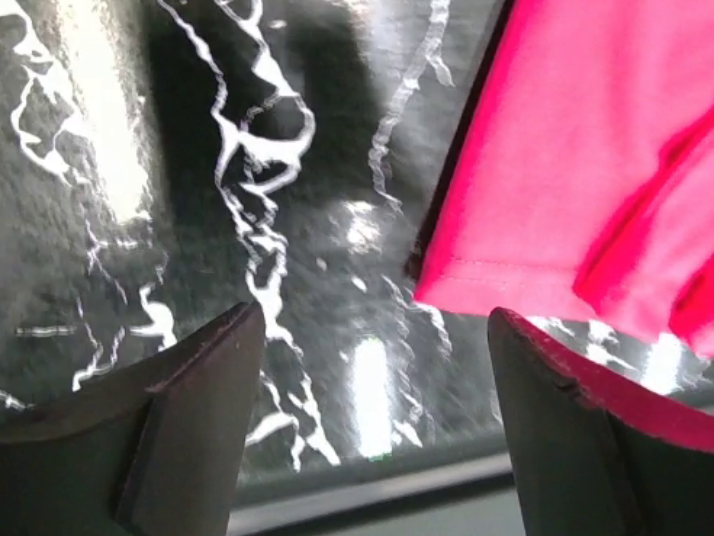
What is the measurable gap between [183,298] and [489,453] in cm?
15.3

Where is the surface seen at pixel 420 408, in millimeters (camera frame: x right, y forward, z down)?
(25, 223, 55)

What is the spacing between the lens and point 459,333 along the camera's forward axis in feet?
0.680

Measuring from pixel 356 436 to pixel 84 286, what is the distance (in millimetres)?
113

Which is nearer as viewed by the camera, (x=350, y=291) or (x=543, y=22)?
(x=543, y=22)

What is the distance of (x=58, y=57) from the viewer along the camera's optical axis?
0.450 feet

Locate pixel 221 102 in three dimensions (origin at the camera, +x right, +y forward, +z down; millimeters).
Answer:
(-36, 150, -44)

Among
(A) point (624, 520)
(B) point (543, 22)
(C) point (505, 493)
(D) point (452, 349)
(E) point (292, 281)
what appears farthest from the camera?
(C) point (505, 493)

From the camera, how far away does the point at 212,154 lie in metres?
0.157

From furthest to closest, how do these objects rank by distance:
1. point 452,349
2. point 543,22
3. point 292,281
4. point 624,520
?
point 452,349 > point 292,281 > point 543,22 > point 624,520

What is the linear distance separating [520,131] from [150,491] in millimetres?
137

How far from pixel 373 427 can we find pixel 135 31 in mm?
159

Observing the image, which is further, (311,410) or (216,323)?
(311,410)

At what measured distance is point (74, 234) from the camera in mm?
160

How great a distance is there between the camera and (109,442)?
0.070 meters

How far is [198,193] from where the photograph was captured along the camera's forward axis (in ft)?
0.529

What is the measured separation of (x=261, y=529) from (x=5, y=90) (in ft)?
0.619

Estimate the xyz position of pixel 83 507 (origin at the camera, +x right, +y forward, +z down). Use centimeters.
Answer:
(-3.0, 6.5, 2.6)

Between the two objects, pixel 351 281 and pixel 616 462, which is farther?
pixel 351 281

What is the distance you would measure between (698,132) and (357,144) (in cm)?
11.3

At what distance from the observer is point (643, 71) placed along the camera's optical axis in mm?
163

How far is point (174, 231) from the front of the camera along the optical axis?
166 mm

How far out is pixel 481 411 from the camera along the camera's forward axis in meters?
0.231
